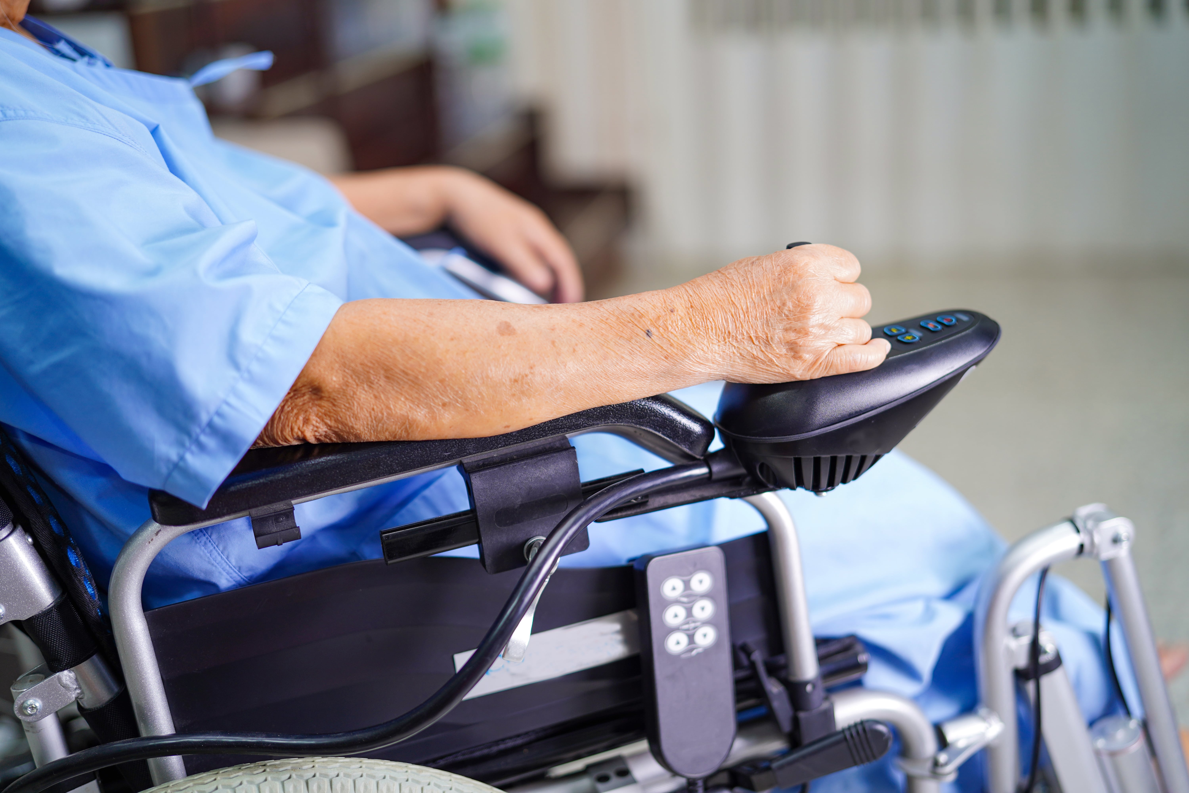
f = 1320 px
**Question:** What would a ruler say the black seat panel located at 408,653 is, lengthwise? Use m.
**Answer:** Around 0.364m long.

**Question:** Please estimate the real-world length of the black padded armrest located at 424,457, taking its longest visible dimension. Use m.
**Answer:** It comes to about 0.303m.

